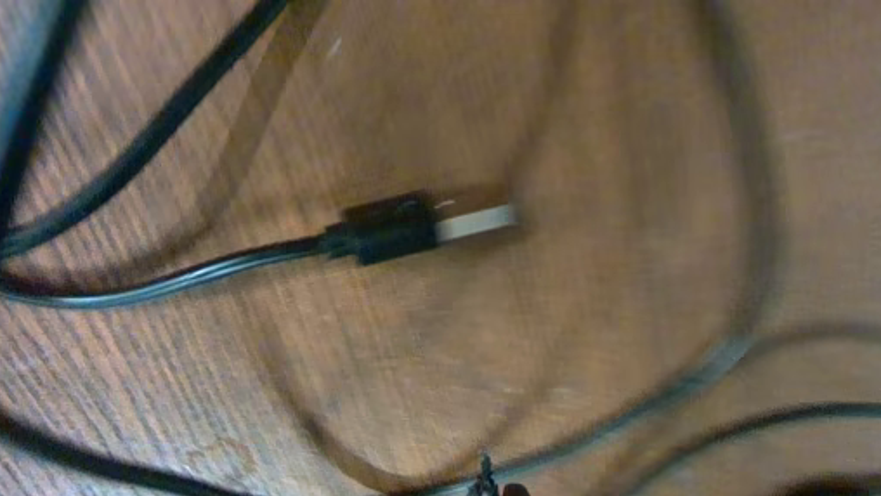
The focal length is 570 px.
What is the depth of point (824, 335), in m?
0.16
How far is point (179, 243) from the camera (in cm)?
10.2
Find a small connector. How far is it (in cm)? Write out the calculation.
Pixel: (391, 228)
Edges: (412, 194), (427, 251)
Span in pixels = √((427 − 412)² + (251 − 194)²) = 59 px
Physical span ≈ 1.2 cm
Distance from the camera = focal length × physical span / span in pixels = 570 × 1.2 / 59 = 11.6 cm
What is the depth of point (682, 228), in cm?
13.7
